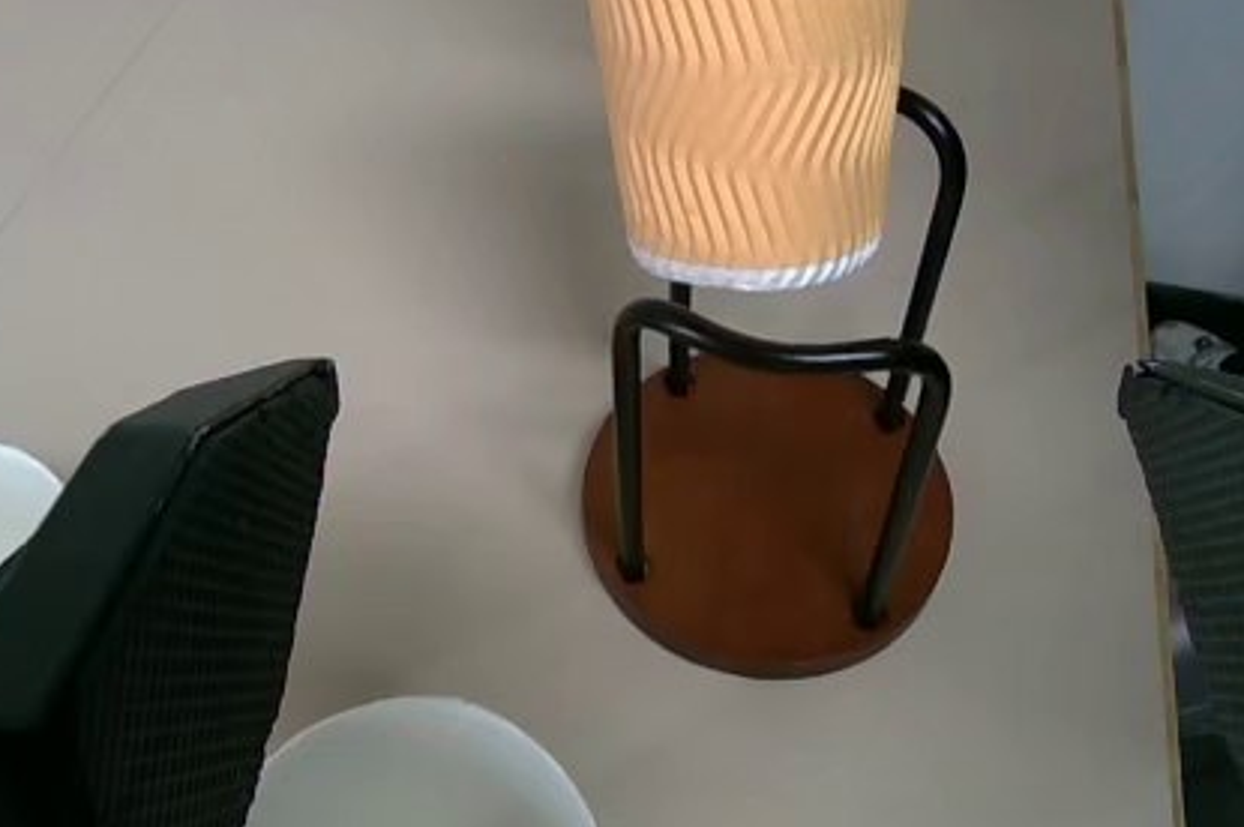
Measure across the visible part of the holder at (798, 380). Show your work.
Real size ≈ 7.6 cm
Edge pixels: (614, 373), (949, 387)
Size in pixels = √((949 − 614)² + (387 − 373)²) = 335 px
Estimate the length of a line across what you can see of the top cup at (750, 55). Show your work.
Real size ≈ 6.1 cm
Edge pixels: (601, 58), (901, 52)
Size in pixels = √((901 − 601)² + (58 − 52)²) = 300 px
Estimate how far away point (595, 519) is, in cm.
33.7
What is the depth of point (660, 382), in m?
0.36
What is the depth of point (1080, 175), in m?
0.42
